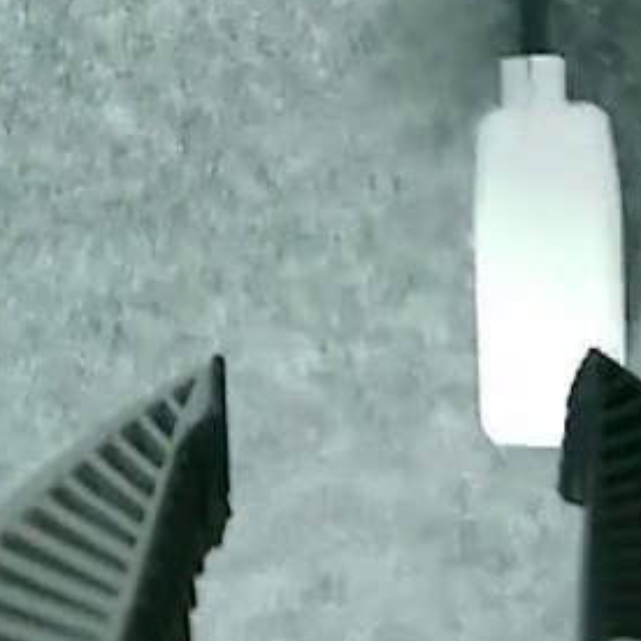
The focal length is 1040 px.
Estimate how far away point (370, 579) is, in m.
0.199
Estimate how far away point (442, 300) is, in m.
0.187
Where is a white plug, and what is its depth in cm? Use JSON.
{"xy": [551, 226], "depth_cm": 15.0}
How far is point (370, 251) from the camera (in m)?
0.190
